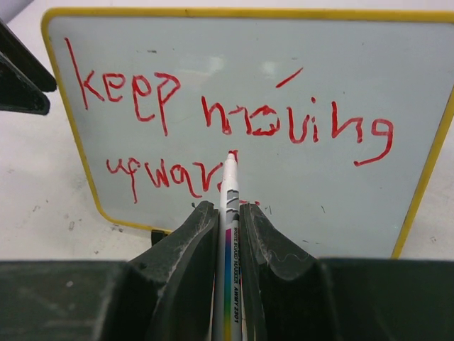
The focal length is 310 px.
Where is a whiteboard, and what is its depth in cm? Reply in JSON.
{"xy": [320, 90], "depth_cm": 20.3}
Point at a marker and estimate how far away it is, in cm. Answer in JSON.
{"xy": [230, 287], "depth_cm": 10.7}
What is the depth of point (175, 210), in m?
0.299
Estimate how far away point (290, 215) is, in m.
0.263
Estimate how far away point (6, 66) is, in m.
0.207
